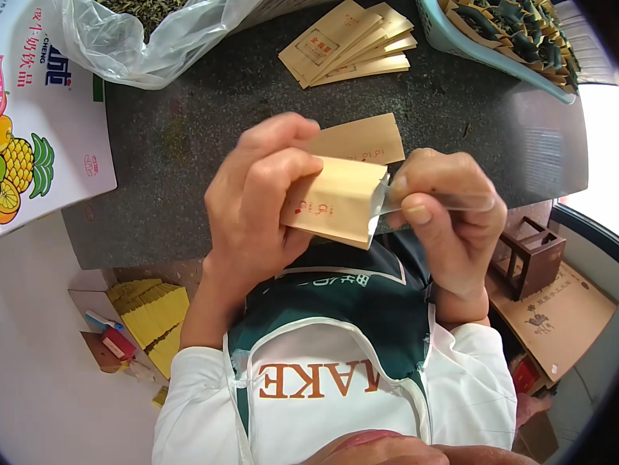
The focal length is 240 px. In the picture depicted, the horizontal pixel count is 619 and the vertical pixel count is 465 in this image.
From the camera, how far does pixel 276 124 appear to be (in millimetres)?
125

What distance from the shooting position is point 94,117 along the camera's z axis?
0.646 feet

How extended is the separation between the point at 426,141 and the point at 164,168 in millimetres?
316

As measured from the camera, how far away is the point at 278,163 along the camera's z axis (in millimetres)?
115

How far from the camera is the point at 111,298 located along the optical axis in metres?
1.076

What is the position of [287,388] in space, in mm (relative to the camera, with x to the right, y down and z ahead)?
(-16, 140, 179)

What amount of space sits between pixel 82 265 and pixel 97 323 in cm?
96.8

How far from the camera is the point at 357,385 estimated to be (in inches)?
6.88

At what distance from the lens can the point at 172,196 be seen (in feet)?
0.869

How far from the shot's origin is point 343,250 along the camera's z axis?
339 millimetres

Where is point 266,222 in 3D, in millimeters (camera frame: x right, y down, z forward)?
(-24, -6, 129)

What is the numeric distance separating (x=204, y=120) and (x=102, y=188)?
183 mm

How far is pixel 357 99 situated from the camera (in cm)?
21.7

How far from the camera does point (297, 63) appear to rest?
0.203m

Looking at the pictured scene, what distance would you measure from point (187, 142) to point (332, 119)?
0.170 metres

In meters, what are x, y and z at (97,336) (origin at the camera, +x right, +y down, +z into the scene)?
(-1.109, 0.586, 0.790)

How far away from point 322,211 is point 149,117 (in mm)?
268
